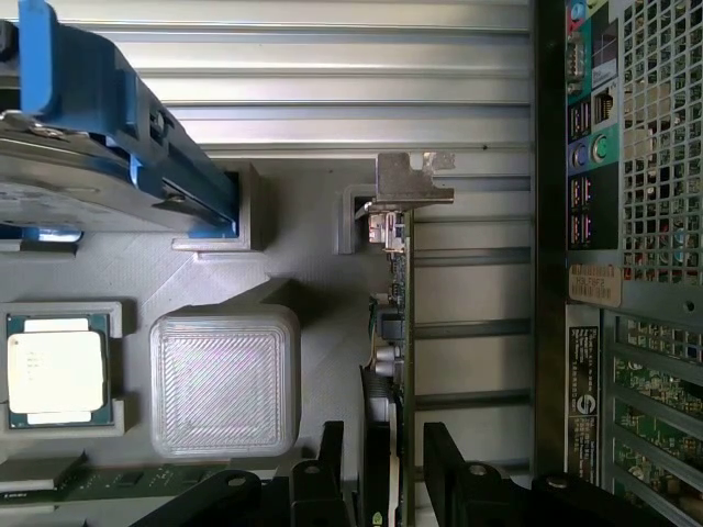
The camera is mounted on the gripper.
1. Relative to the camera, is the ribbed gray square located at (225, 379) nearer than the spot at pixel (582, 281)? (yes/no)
Yes.
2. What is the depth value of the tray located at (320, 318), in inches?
8.9
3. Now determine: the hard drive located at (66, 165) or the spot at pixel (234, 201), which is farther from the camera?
spot at pixel (234, 201)
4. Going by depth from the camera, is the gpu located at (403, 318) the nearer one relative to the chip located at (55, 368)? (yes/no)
Yes.
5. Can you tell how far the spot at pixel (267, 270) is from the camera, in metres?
0.224
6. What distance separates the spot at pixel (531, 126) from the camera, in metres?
0.224
